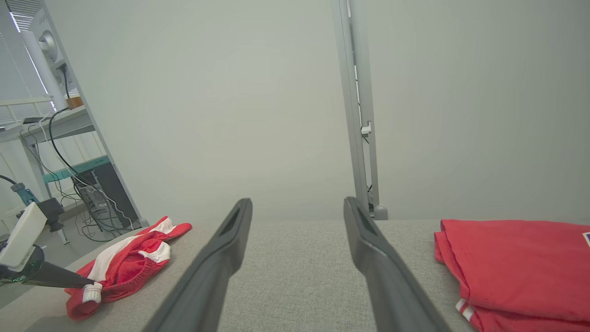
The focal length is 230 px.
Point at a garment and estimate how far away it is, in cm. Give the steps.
Location: (134, 258)
Endpoints: (66, 303), (191, 228)
Apparent size = sqrt((191 - 66)^2 + (303 - 228)^2) = 146 px
Physical size: about 25.2 cm
Depth = focal length * physical size / apparent size = 230 * 25.2 / 146 = 39.7 cm
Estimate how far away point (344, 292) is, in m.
0.266
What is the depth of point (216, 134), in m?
0.776
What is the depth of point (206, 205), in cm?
90.9
